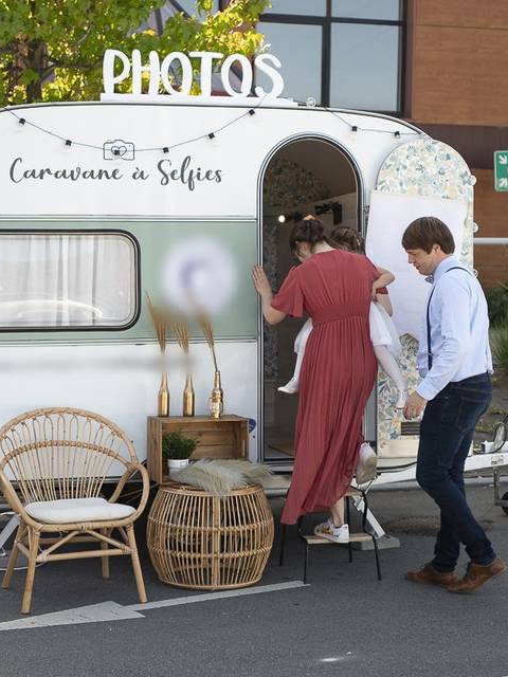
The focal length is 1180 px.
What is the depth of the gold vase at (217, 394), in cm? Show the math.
Edges: (216, 370), (216, 418)
Real size ≈ 28.6 cm
Apparent size = 418 - 370 = 48 px
Depth = focal length · real size / apparent size = 1180 · 28.6 / 48 = 703.1 cm
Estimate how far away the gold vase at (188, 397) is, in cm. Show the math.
Edges: (189, 373), (188, 416)
Real size ≈ 25.9 cm
Apparent size = √((189 - 188)² + (416 - 373)²) = 43 px
Depth = focal length · real size / apparent size = 1180 · 25.9 / 43 = 710.7 cm
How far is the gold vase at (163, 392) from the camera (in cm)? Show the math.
Edges: (163, 372), (163, 416)
Real size ≈ 26.8 cm
Apparent size = 416 - 372 = 44 px
Depth = focal length · real size / apparent size = 1180 · 26.8 / 44 = 718.7 cm
